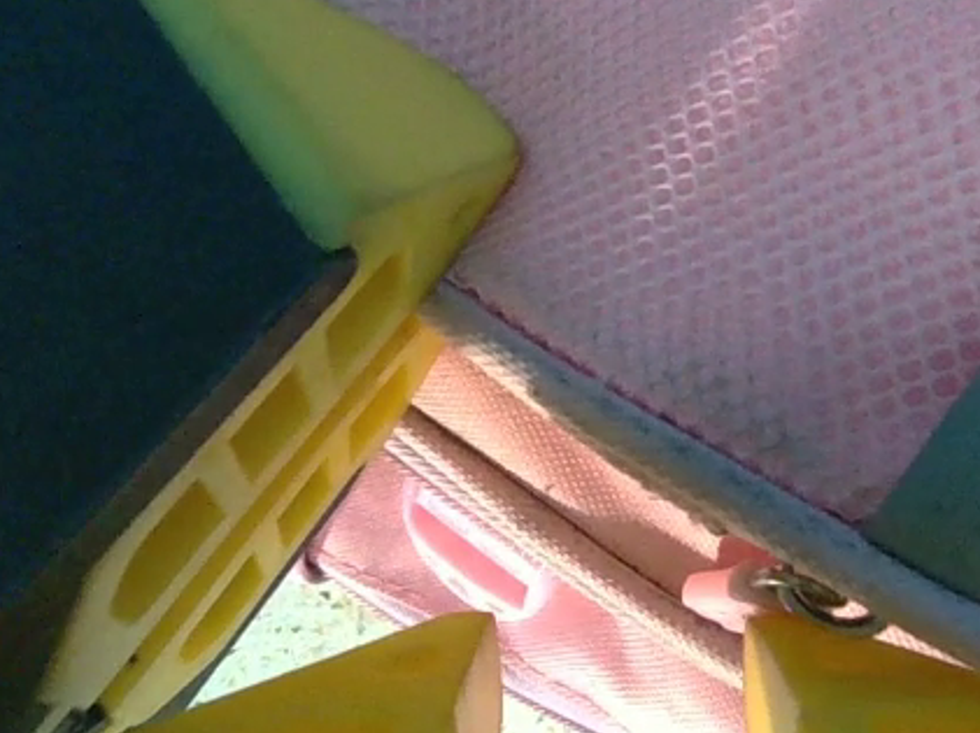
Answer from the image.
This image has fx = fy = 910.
What's the planar correction from the current tool axis to the big soft pink fabric backpack at 911,273? Use mm.
Answer:
Relative to where the gripper currently aims, the big soft pink fabric backpack at 911,273 lies 22 mm right and 44 mm up.
what is distance of the big soft pink fabric backpack at 911,273 to the camera
Use mm.
Answer:
The z-distance from the camera to the big soft pink fabric backpack at 911,273 is 72 mm.
